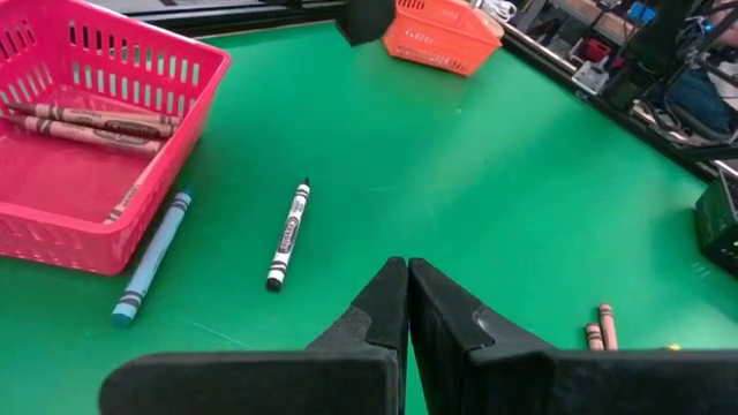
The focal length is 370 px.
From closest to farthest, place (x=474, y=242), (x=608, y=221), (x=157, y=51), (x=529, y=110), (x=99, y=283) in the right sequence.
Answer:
(x=99, y=283) → (x=157, y=51) → (x=474, y=242) → (x=608, y=221) → (x=529, y=110)

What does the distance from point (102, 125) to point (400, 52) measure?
35.1cm

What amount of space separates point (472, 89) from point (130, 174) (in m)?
0.432

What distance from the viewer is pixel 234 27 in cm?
38.4

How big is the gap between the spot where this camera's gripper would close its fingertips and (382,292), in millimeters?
29

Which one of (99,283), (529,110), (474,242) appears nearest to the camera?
(99,283)

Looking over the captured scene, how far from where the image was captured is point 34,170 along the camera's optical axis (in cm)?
19.9

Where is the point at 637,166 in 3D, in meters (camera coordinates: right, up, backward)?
(0.391, 0.064, -0.547)

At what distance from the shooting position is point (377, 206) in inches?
11.12

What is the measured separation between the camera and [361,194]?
285 millimetres

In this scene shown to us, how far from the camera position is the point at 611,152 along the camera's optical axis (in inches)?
21.41

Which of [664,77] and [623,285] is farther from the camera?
[664,77]

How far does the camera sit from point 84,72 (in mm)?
242

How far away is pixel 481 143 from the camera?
0.413m

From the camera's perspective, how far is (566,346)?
25.6 cm

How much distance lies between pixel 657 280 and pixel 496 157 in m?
0.195

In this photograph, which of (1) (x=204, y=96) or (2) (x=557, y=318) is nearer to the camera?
(1) (x=204, y=96)

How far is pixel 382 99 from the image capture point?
0.398 meters

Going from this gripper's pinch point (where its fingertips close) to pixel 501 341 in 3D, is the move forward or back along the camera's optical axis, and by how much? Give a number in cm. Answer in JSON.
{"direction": "back", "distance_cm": 4.9}

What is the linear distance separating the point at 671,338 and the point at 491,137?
253 mm

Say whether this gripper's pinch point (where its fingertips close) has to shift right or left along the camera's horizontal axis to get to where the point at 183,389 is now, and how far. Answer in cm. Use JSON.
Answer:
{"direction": "left", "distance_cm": 2.9}

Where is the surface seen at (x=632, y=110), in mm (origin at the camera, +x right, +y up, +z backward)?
(449, 172, -639)

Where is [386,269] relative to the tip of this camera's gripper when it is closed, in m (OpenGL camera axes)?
(-0.006, 0.003, 0.011)

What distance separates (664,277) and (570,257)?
0.400 ft

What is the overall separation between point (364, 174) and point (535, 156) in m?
0.246

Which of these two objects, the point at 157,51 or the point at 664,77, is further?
the point at 664,77

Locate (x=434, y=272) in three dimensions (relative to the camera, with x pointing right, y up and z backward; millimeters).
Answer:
(16, -16, -96)
